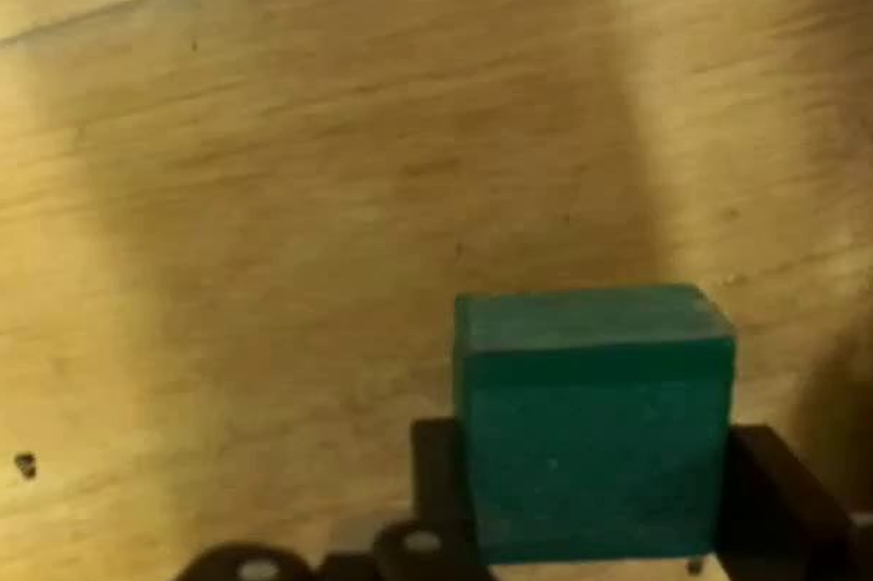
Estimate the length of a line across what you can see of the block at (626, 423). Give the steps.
Real span ≈ 3.9 cm
Edge pixels: (460, 428), (729, 421)
Apparent span = √((729 - 460)² + (428 - 421)²) = 269 px
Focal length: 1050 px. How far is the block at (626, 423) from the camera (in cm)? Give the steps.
Distance from the camera = focal length · real span / apparent span = 1050 · 3.9 / 269 = 15.2 cm
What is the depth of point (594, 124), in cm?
18.9
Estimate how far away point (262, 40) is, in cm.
18.4
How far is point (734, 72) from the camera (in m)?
0.186
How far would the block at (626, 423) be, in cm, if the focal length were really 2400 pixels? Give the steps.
Distance from the camera = focal length · real span / apparent span = 2400 · 3.9 / 269 = 34.8 cm
